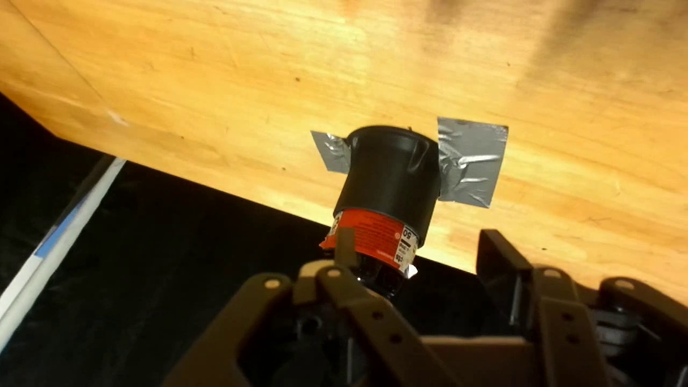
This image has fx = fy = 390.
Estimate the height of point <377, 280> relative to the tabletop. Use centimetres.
11.3 cm.
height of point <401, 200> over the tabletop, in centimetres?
5.0 cm.
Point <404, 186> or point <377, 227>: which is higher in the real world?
Point <377, 227>.
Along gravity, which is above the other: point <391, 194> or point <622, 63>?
Point <391, 194>.
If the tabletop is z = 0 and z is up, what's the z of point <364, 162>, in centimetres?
2.7 cm.
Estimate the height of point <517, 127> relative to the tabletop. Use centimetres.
0.0 cm.
